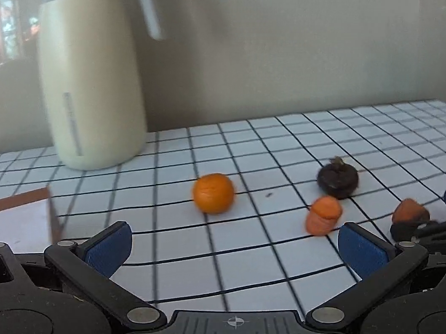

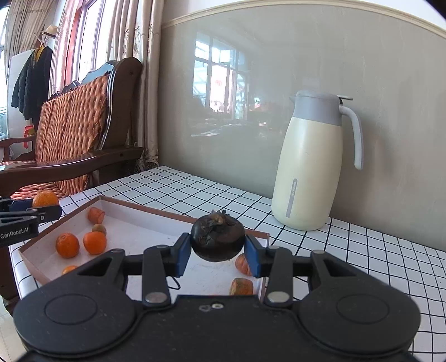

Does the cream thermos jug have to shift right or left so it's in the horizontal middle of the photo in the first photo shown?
Right.

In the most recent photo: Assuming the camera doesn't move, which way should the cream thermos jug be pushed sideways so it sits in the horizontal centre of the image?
Left.

